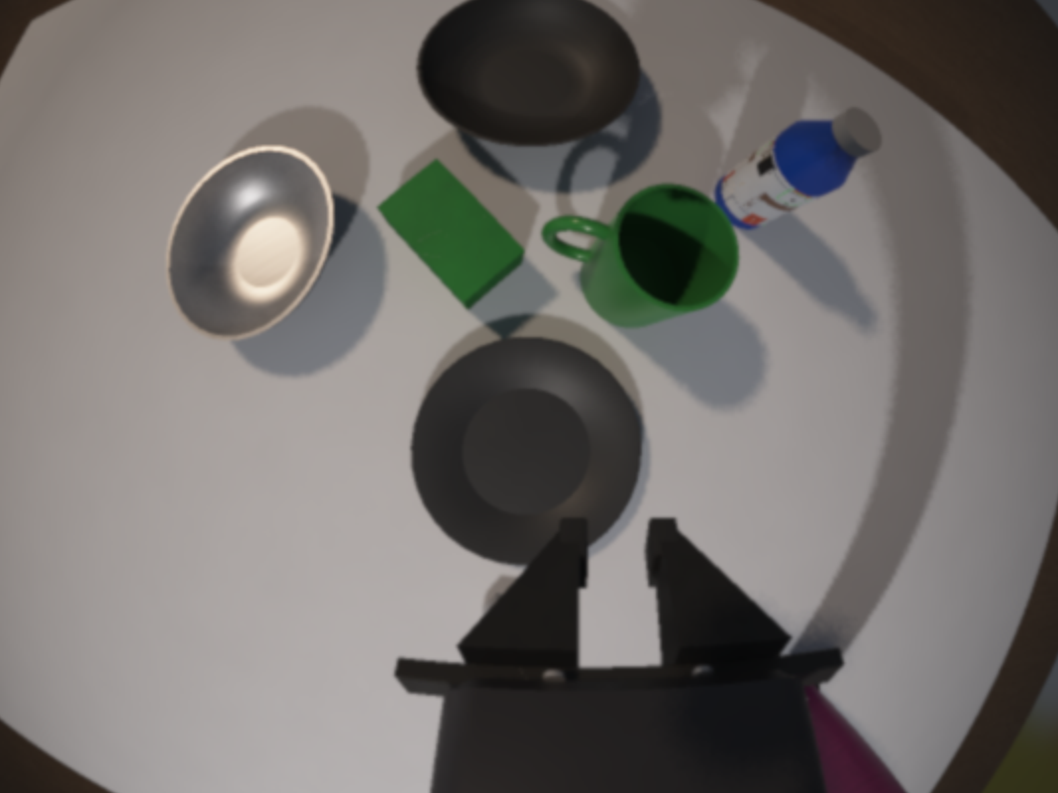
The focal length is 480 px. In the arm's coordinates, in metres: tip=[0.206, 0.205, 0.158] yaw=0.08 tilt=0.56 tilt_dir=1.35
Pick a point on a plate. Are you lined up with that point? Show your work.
Plate: pixel (524, 447)
Where the gripper would land: (545, 442)
Gap right in the picture ≈ -0.016 m
Gap up in the picture ≈ -0.003 m
Picture right, in the arm's axes = (cos(yaw), sin(yaw)) = (cos(0.08), sin(0.08)) = (0.997, 0.080)
Picture up, in the arm's axes = (-sin(yaw), cos(yaw)) = (-0.080, 0.997)
Move = gap right × picture right + gap up × picture up = -0.016 × (0.997, 0.080) + (-0.003) × (-0.080, 0.997) = (-0.016, -0.004) m
New position = tip + move = (0.206, 0.205) + (-0.016, -0.004) = (0.190, 0.201) m
Distance to move = √((-0.016)² + (-0.004)²) = 0.016 m
Lined up (within 0.02 m)? 0.016 < 0.02, so yes
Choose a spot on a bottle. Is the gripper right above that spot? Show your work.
Bottle: pixel (795, 167)
Where the gripper would land: (545, 442)
Gap right in the picture ≈ 0.147 m
Gap up in the picture ≈ 0.190 m
Picture right, in the arm's axes = (cos(yaw), sin(yaw)) = (cos(0.08), sin(0.08)) = (0.997, 0.080)
Picture up, in the arm's axes = (-sin(yaw), cos(yaw)) = (-0.080, 0.997)
Move = gap right × picture right + gap up × picture up = 0.147 × (0.997, 0.080) + 0.190 × (-0.080, 0.997) = (0.131, 0.201) m
New position = tip + move = (0.206, 0.205) + (0.131, 0.201) = (0.337, 0.406) m
Distance to move = √(0.131² + 0.201²) = 0.240 m
Lined up (within 0.02 m)? 0.240 ≥ 0.02, so no
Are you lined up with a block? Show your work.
Block: pixel (452, 232)
Where the gripper would land: (545, 442)
Gap right in the picture ≈ -0.064 m
Gap up in the picture ≈ 0.147 m
Picture right, in the arm's axes = (cos(yaw), sin(yaw)) = (cos(0.08), sin(0.08)) = (0.997, 0.080)
Picture up, in the arm's axes = (-sin(yaw), cos(yaw)) = (-0.080, 0.997)
Move = gap right × picture right + gap up × picture up = -0.064 × (0.997, 0.080) + 0.147 × (-0.080, 0.997) = (-0.076, 0.141) m
New position = tip + move = (0.206, 0.205) + (-0.076, 0.141) = (0.130, 0.346) m
Distance to move = √((-0.076)² + 0.141²) = 0.160 m
Lined up (within 0.02 m)? 0.160 ≥ 0.02, so no
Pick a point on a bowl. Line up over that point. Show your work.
Bowl: pixel (250, 242)
Where the gripper would land: (545, 442)
Gap right in the picture ≈ -0.235 m
Gap up in the picture ≈ 0.166 m
Picture right, in the arm's axes = (cos(yaw), sin(yaw)) = (cos(0.08), sin(0.08)) = (0.997, 0.080)
Picture up, in the arm's axes = (-sin(yaw), cos(yaw)) = (-0.080, 0.997)
Move = gap right × picture right + gap up × picture up = -0.235 × (0.997, 0.080) + 0.166 × (-0.080, 0.997) = (-0.248, 0.147) m
New position = tip + move = (0.206, 0.205) + (-0.248, 0.147) = (-0.042, 0.352) m
Distance to move = √((-0.248)² + 0.147²) = 0.288 m
Lined up to begin with (within 0.02 m)? 0.288 ≥ 0.02, so no
